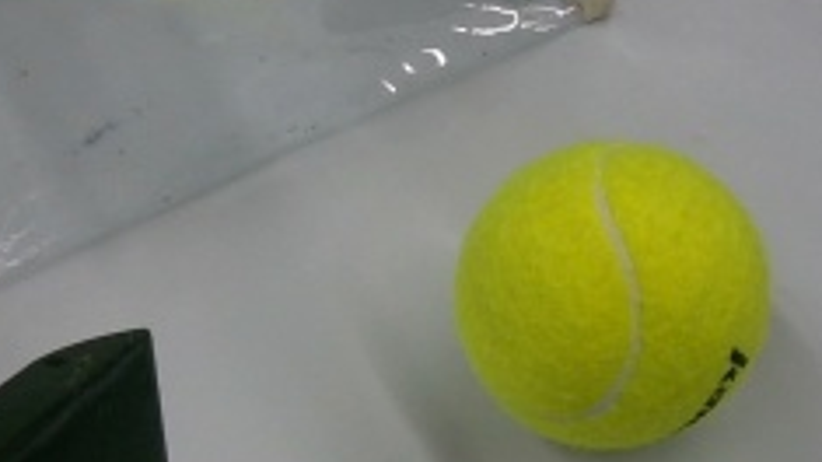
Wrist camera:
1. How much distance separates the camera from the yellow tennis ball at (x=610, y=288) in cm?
13.7
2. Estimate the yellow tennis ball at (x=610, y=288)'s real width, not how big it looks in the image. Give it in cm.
6.1
